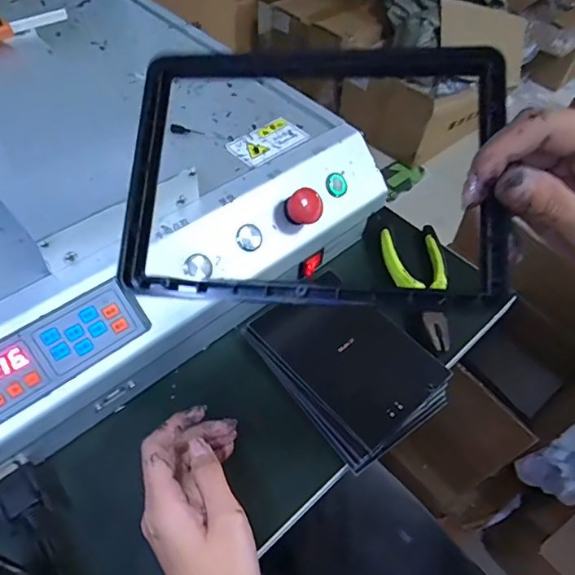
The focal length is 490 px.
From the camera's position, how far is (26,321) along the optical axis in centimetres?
30.4

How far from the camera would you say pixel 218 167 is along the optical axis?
40.4 centimetres

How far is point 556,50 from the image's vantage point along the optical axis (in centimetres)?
208.3

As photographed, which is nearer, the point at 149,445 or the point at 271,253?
the point at 149,445

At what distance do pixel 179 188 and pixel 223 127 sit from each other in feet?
0.345

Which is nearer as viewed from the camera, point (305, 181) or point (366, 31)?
point (305, 181)

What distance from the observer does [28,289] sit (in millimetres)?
315

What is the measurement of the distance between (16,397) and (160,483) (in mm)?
101

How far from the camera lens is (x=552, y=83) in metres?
2.257

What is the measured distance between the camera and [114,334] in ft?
1.073

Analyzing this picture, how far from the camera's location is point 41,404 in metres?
0.302

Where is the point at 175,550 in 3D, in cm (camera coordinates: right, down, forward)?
(-6.4, 15.1, 28.3)

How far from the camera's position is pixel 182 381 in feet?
1.352

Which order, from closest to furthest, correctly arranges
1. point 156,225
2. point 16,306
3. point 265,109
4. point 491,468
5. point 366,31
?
point 16,306 → point 156,225 → point 265,109 → point 491,468 → point 366,31

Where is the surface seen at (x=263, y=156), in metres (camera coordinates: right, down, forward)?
(-0.020, -0.111, 0.416)

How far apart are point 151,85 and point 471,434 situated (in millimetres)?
649

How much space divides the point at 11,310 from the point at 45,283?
0.025 m

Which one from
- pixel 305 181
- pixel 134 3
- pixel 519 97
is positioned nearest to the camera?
pixel 305 181

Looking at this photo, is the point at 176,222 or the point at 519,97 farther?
the point at 519,97

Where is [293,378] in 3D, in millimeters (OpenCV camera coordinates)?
(5, 74, 402)

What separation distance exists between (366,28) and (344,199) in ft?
5.925

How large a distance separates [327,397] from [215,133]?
0.245m

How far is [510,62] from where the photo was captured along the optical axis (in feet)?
6.546
